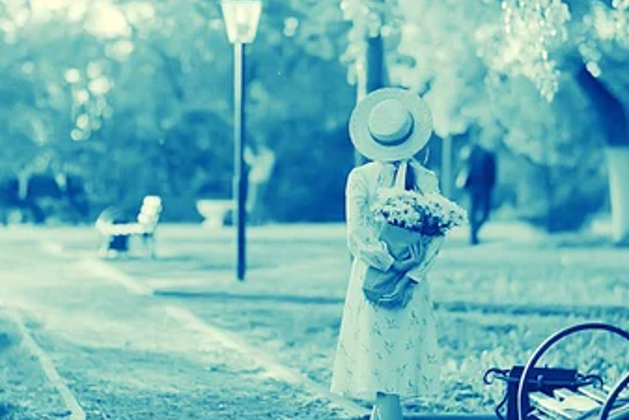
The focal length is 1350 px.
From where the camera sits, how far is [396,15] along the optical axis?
16129mm

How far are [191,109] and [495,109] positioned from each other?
15.6 meters

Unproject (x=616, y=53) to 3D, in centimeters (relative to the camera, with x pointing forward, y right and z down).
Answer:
(2670, 600, -311)

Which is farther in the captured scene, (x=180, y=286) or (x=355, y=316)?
(x=180, y=286)

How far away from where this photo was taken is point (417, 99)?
6647 mm

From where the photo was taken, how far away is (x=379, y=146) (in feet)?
21.3

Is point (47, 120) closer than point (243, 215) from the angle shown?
No

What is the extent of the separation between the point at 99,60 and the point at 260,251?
57.5ft

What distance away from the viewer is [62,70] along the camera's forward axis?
40629 mm

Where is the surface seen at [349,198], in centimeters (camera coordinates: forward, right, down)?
(643, 17, -5)

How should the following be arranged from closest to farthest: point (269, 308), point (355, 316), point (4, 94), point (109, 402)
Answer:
point (355, 316), point (109, 402), point (269, 308), point (4, 94)

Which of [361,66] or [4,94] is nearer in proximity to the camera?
[361,66]

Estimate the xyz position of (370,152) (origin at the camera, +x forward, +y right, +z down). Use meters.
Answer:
(6.50, 0.27, -0.28)

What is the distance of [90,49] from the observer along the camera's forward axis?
40.8 metres

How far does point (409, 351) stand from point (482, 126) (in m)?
26.1

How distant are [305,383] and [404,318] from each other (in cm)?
359

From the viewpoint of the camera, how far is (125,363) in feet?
36.2

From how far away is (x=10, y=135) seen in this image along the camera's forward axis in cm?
4030

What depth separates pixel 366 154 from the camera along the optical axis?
21.1 feet

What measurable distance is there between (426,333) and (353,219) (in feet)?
2.21

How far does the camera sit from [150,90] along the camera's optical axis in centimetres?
4186

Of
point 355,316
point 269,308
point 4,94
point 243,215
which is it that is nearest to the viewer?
point 355,316

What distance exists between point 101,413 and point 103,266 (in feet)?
41.1
